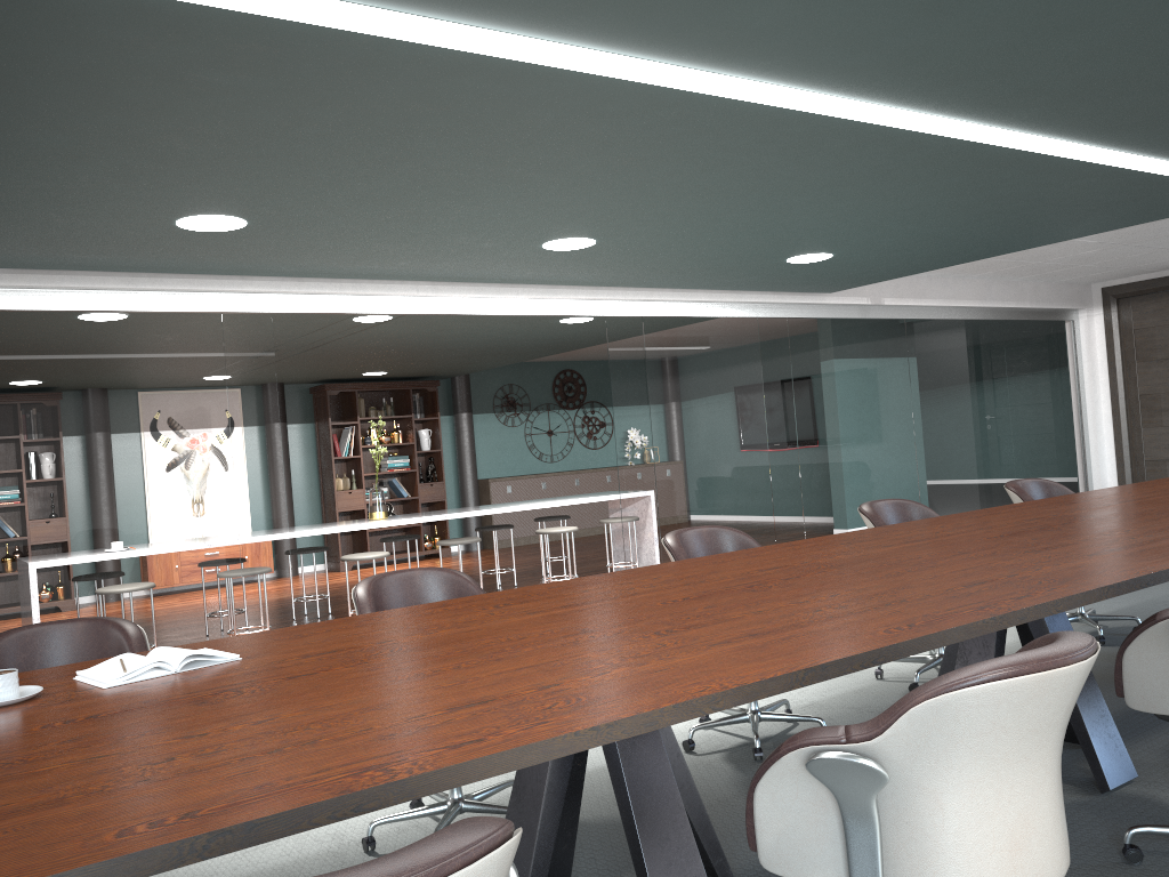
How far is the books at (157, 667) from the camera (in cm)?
213.5
